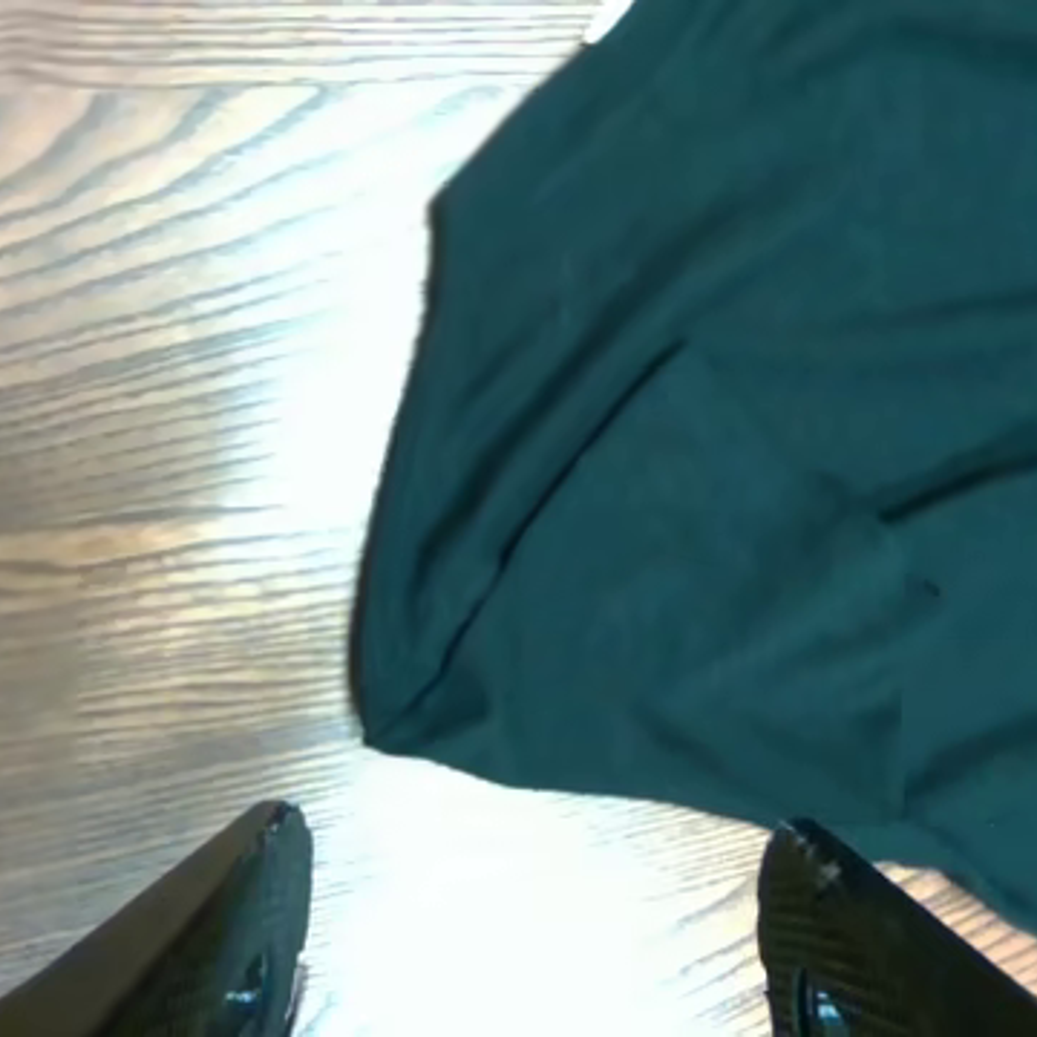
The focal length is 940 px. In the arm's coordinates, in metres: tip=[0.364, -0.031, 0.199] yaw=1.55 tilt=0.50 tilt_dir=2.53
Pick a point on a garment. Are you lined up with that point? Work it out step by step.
Garment: pixel (917, 433)
Spot straight below the gripper: (348, 597)
Offset right in the image ≈ 0.211 m
Offset up in the image ≈ 0.055 m
Image right, in the arm's axes = (cos(yaw), sin(yaw)) = (cos(1.55), sin(1.55)) = (0.021, 1.000)
Image up, in the arm's axes = (-sin(yaw), cos(yaw)) = (-1.000, 0.021)
Move = offset right * image right + offset up * image up = 0.211 * (0.021, 1.000) + 0.055 * (-1.000, 0.021) = (-0.051, 0.212) m
New position = tip + move = (0.364, -0.031) + (-0.051, 0.212) = (0.313, 0.181) m
Distance to move = sqrt((-0.051)^2 + 0.212^2) = 0.218 m
Lined up (within 0.02 m)? 0.218 >= 0.02, so no
